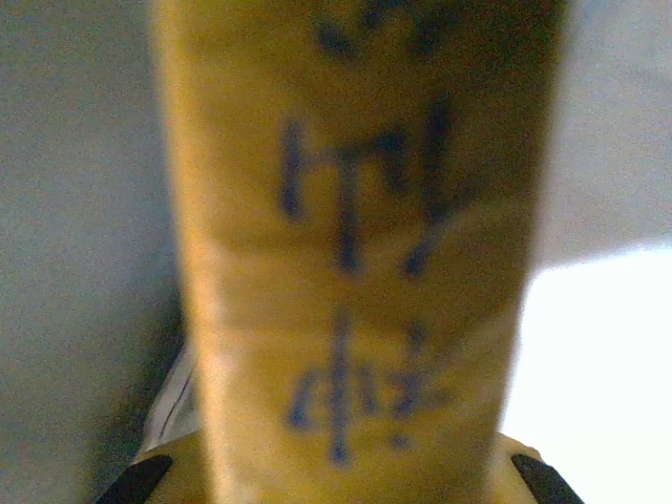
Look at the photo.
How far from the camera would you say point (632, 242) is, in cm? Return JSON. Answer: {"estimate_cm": 15.1}
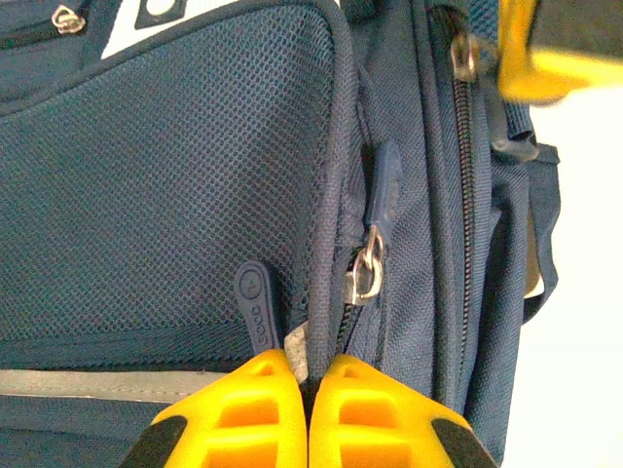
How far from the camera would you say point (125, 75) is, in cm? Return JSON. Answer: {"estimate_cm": 13.5}
